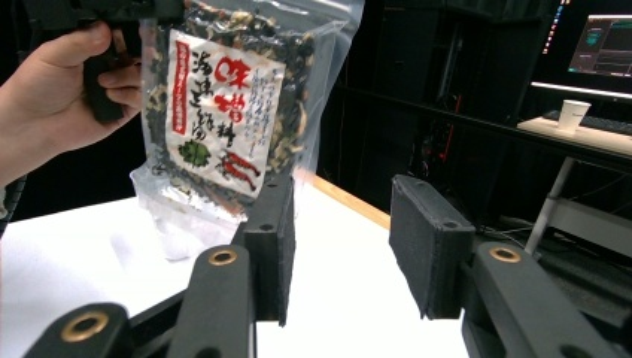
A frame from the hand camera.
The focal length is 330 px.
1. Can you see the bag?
Yes
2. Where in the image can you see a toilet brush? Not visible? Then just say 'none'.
none
